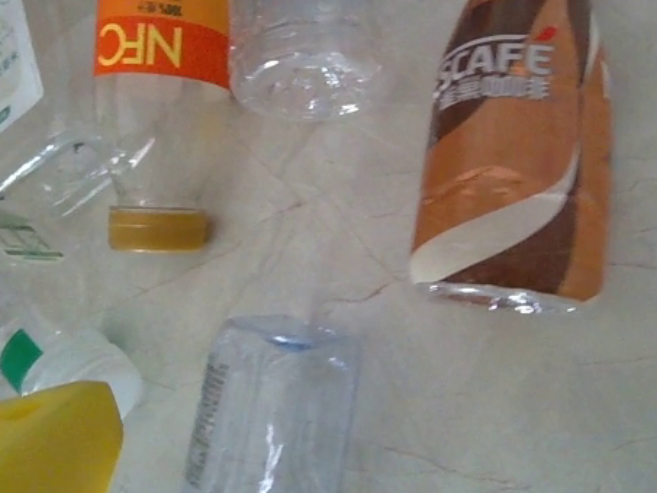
Should I tell a person facing the camera to turn to their left from the orange NFC bottle at column 155, row 47 to find the brown coffee bottle at column 518, row 112?
Answer: yes
Suppose the orange NFC bottle at column 155, row 47 is moved to where the brown coffee bottle at column 518, row 112 now sits. Which way does it go in the image, left or right?
Answer: right
